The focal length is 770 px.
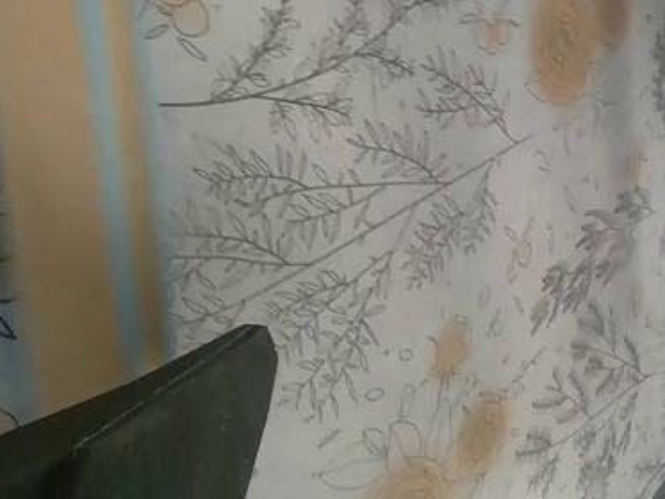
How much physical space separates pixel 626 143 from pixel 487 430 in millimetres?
138

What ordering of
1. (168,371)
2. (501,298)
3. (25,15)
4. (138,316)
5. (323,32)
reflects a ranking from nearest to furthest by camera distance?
(168,371)
(25,15)
(138,316)
(323,32)
(501,298)

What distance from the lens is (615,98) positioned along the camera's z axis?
29.7 cm

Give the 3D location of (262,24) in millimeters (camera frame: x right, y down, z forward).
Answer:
(-15, -51, 181)

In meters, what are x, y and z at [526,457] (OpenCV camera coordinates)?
(0.073, 0.078, 0.280)

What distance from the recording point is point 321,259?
0.201 m

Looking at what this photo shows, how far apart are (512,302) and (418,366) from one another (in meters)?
0.050

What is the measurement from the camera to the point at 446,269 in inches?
9.25

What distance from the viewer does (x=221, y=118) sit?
6.96 inches

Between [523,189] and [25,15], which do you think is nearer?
[25,15]

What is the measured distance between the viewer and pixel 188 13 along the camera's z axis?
0.552 feet

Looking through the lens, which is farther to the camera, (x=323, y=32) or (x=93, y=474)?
(x=323, y=32)

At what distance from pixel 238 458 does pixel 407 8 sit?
13.2 cm

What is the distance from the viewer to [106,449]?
3.69 inches

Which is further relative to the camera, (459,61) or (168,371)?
(459,61)

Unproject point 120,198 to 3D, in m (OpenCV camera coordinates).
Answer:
(-0.040, -0.010, 0.164)

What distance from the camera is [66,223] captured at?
0.158 m

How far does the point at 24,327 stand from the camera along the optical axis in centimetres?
15.5

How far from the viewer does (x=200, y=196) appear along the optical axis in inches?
6.91

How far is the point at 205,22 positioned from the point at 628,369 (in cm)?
25.1

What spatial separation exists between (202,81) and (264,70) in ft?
0.054

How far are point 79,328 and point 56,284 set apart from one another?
0.033 feet

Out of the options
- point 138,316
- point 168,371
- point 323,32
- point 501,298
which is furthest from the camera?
point 501,298
